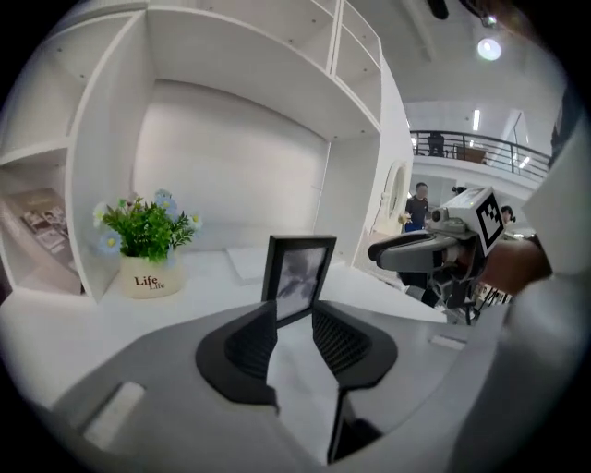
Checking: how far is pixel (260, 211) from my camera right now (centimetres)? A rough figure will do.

About 50 cm.

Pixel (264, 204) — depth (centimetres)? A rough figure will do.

About 50 cm.

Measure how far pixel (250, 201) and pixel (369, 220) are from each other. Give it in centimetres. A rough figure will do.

About 100 cm.

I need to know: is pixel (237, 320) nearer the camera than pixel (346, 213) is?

Yep.

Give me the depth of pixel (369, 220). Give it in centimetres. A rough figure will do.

About 109 cm.

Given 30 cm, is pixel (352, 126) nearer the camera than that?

Nope.

